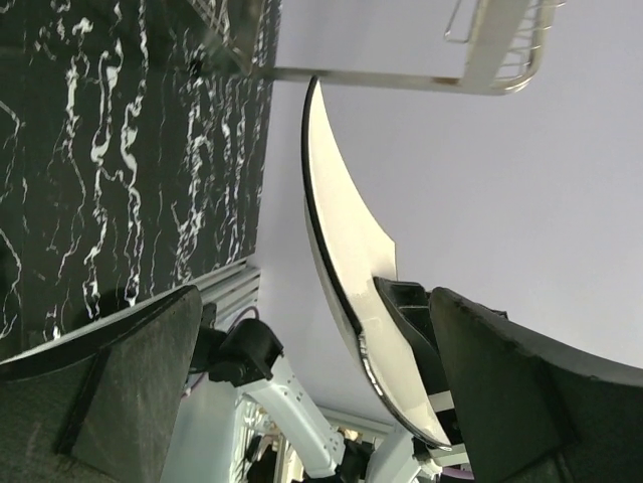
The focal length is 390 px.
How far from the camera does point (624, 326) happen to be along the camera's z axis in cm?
71.7

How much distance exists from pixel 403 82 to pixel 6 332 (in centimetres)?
46.5

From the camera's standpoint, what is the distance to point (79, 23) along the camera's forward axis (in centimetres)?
33.9

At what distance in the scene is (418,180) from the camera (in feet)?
2.48

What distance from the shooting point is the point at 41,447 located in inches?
2.52

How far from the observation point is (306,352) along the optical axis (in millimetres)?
879

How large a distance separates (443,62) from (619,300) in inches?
21.40

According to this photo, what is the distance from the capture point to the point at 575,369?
73 millimetres

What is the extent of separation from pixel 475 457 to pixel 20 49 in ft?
1.28

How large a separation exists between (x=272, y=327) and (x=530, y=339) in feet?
2.71

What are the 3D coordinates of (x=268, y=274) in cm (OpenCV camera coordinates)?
(-11.9, 6.4, 86.3)

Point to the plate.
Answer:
(337,252)

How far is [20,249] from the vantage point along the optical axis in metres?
0.32

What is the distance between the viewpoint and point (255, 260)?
0.86 metres

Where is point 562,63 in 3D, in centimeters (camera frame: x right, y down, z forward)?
(41.3, -31.3, 66.9)

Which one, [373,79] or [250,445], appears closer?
[373,79]

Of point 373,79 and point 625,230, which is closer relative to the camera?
point 373,79

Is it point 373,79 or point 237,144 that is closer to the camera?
point 373,79
